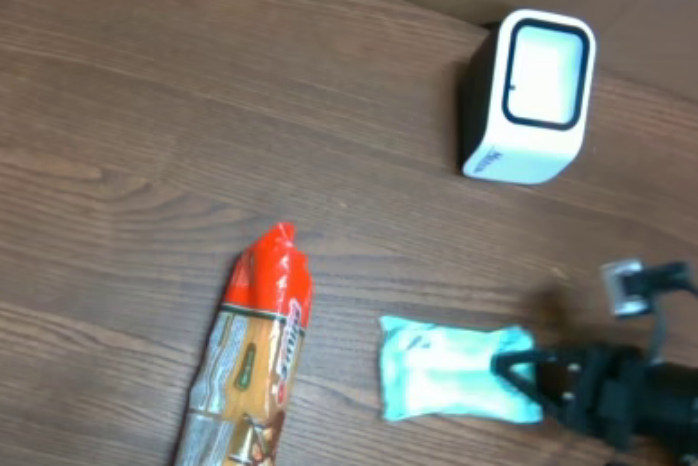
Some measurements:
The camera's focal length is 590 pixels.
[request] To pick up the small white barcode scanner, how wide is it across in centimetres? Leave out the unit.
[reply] 10.5
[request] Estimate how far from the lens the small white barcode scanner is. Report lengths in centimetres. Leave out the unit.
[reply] 47.5
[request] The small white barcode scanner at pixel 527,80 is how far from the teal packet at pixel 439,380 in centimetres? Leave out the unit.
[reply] 25.4
